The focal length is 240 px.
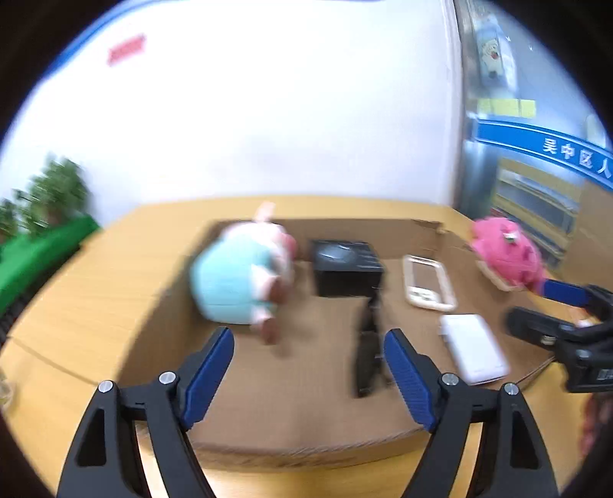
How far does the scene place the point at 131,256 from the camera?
0.39 meters

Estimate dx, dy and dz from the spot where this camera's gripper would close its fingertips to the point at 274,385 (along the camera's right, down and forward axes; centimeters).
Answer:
(-3.2, 7.6, 6.6)

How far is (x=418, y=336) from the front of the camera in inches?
10.05

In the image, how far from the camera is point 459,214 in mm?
792

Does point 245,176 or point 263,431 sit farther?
point 245,176

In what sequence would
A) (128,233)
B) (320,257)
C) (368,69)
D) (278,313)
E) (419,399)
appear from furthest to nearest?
(368,69), (128,233), (320,257), (278,313), (419,399)

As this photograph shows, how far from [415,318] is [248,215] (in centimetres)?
49.2

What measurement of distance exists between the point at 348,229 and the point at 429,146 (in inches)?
28.32

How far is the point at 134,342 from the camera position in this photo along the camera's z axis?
12.4 cm

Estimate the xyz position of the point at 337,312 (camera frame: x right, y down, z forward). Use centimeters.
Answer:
(3.6, 5.9, 29.3)

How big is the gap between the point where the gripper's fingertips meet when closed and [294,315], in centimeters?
15.4

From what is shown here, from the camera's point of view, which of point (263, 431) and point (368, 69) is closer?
point (263, 431)

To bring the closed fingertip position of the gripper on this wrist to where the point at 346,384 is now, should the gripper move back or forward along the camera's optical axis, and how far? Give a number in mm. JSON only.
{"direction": "forward", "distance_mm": 71}

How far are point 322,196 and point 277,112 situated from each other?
35.9 centimetres

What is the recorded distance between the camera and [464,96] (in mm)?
655

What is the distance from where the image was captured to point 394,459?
0.437 feet

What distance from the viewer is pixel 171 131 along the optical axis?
2.247 ft

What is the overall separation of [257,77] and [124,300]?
806 millimetres

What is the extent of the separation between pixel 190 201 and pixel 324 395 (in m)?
0.76

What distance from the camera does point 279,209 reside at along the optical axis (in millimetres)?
675

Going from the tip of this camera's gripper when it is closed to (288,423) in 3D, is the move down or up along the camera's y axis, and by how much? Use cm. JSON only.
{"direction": "down", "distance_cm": 9.6}

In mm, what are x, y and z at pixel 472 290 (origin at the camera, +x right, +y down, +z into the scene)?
(273, 41, 323)

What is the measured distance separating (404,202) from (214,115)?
78.7cm

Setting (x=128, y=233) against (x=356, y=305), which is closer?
(x=356, y=305)

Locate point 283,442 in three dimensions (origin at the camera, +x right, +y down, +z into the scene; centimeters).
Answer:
(-2.0, 14.1, 14.8)

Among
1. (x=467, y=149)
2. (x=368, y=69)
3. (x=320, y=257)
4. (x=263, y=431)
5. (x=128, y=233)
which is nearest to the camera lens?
(x=263, y=431)

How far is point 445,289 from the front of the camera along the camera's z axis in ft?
1.12
